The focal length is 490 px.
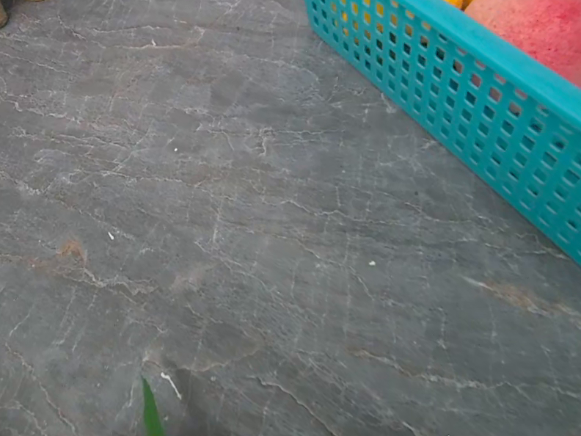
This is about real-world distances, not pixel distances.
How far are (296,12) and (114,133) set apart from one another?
0.174 m

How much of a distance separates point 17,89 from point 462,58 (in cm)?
30.8

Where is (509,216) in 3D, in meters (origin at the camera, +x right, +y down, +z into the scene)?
(0.114, -0.003, 0.314)

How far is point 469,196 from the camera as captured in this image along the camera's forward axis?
319 mm

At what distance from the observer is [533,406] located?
264mm

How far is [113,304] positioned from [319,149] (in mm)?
158

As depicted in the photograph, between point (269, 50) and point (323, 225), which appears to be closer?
point (323, 225)

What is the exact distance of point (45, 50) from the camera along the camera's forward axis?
36.9 centimetres

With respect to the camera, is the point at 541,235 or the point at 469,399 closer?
the point at 469,399

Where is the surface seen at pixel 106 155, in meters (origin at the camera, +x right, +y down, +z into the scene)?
(-0.127, -0.040, 0.319)

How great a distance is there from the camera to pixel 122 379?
250mm

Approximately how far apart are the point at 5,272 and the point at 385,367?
218 mm

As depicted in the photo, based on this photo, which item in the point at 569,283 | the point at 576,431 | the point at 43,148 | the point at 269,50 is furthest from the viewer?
the point at 269,50

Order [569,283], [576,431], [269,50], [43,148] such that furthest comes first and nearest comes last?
1. [269,50]
2. [43,148]
3. [569,283]
4. [576,431]

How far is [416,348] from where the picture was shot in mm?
272

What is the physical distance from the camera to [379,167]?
12.80 inches

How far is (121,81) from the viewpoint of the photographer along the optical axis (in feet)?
1.162

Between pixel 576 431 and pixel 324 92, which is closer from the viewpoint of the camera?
pixel 576 431

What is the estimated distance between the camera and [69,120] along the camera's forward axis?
33.3 centimetres

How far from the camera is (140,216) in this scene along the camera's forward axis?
297 millimetres

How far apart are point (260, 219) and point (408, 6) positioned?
131 millimetres

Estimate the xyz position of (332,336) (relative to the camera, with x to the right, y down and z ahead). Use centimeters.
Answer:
(1.7, 5.5, 27.2)

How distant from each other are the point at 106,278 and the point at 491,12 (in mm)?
255
